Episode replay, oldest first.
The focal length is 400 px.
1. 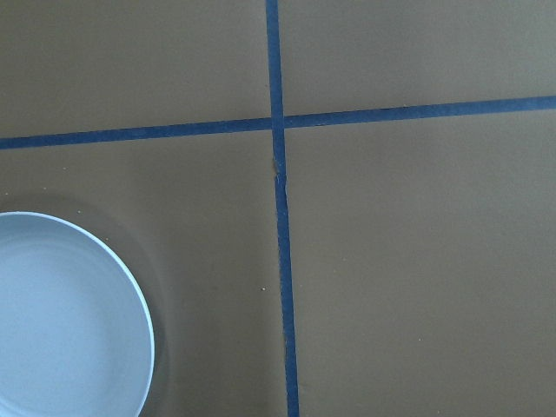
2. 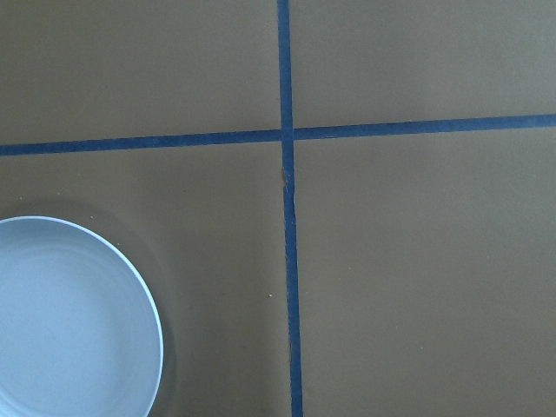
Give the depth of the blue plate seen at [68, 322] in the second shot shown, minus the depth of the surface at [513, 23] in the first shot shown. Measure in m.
0.053
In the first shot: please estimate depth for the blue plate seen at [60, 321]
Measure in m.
0.365
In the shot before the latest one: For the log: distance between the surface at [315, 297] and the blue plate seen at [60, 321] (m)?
0.232
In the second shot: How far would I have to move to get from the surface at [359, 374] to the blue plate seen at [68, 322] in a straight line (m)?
0.270
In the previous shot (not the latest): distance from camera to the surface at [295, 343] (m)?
0.351
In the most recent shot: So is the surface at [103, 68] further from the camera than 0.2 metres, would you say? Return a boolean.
true
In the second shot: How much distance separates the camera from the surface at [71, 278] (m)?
0.370
